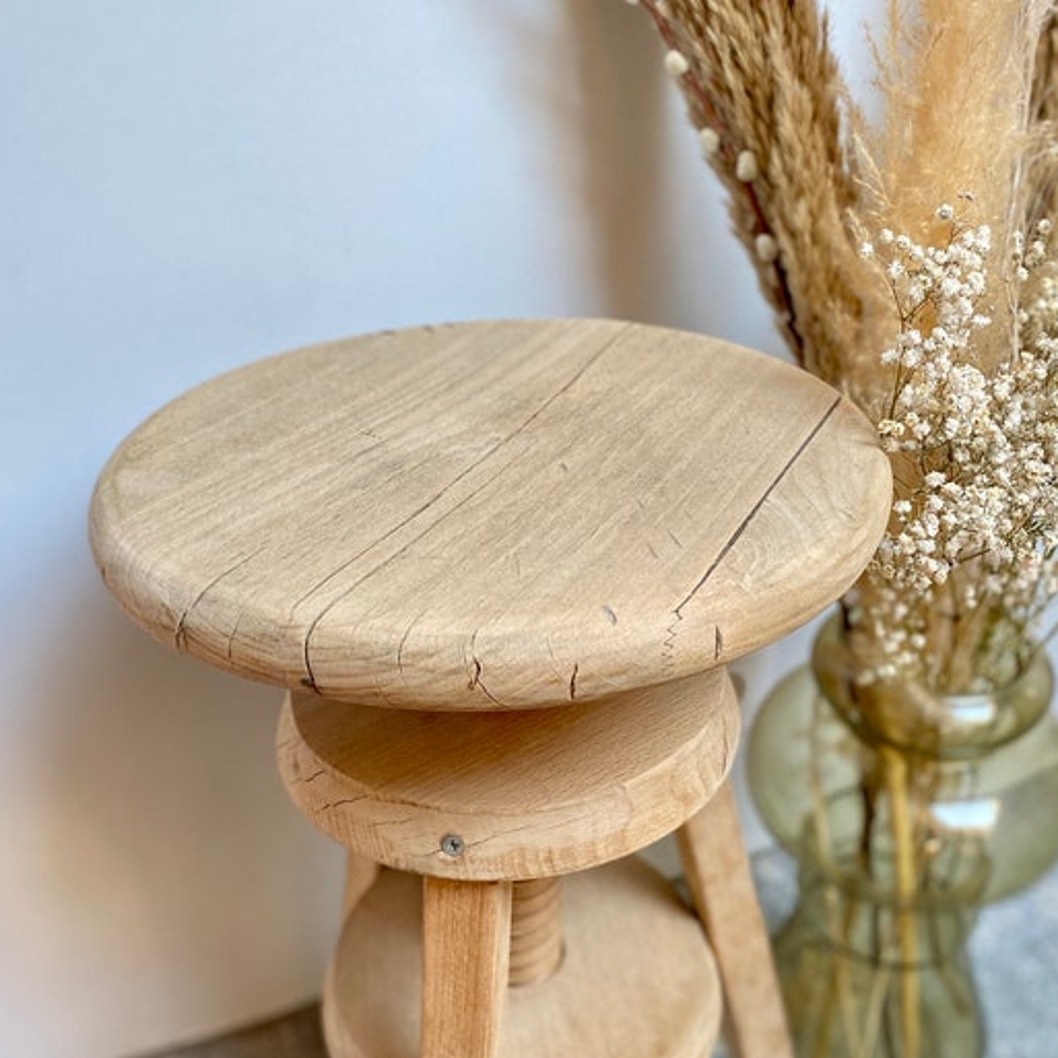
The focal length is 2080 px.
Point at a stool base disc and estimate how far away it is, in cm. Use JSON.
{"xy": [551, 1028], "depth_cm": 97.8}
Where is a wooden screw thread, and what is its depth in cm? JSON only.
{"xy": [531, 968], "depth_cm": 99.3}
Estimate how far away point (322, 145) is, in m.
0.98
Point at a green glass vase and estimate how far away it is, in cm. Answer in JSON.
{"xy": [900, 865], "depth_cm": 109.5}
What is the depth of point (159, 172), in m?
0.96
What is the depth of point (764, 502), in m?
0.81
